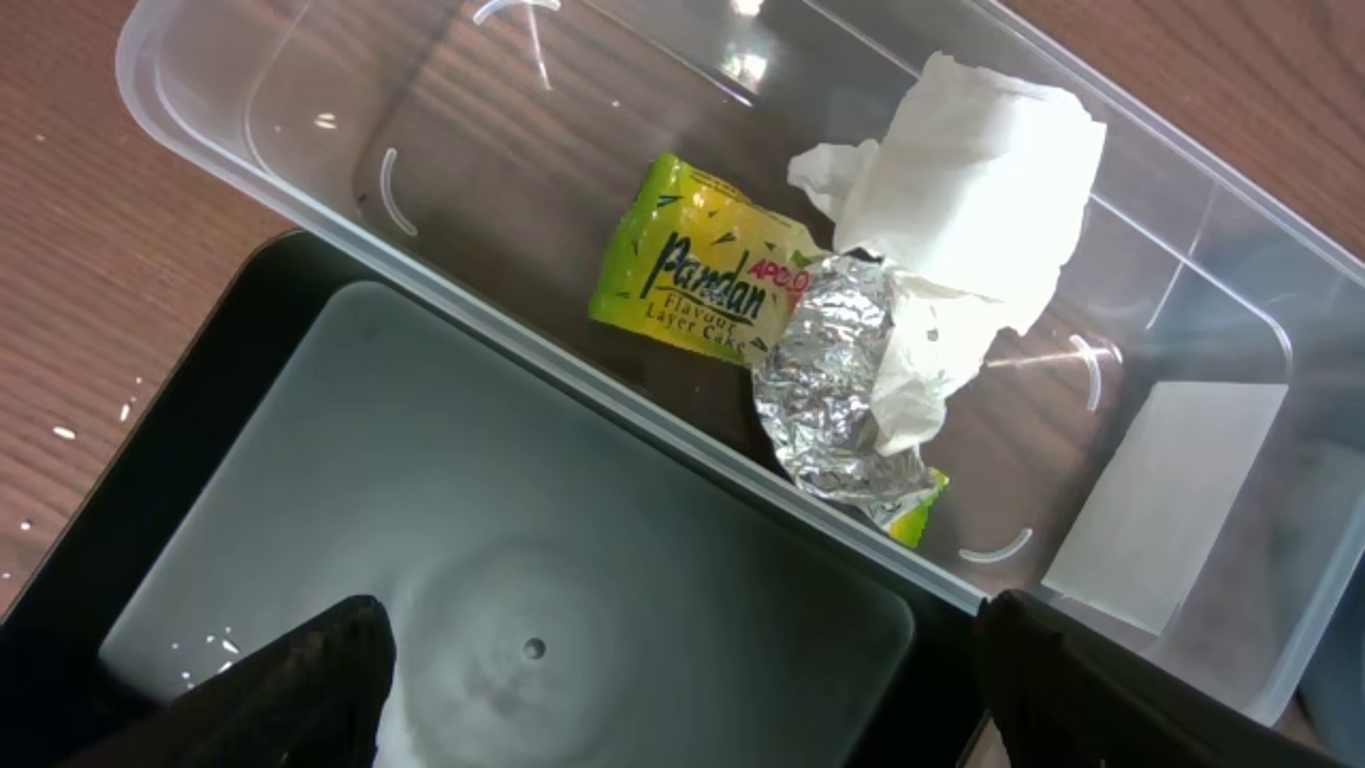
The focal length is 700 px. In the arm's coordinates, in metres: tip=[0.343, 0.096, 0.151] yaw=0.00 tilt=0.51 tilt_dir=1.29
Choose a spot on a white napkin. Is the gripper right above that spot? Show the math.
White napkin: at (969, 193)
Spot straight below the gripper: (617, 494)
Gap right in the image: about 0.094 m
Gap up in the image: about 0.093 m
Image right, in the arm's axes = (cos(yaw), sin(yaw)) = (cos(0.00), sin(0.00)) = (1.000, 0.000)
Image up, in the arm's axes = (-sin(yaw), cos(yaw)) = (0.000, 1.000)
Move = gap right * image right + gap up * image up = 0.094 * (1.000, 0.000) + 0.093 * (0.000, 1.000) = (0.094, 0.093) m
New position = tip + move = (0.343, 0.096) + (0.094, 0.093) = (0.437, 0.189) m
Length of the move = sqrt(0.094^2 + 0.093^2) = 0.132 m
Lined up (within 0.02 m)? 0.132 >= 0.02, so no
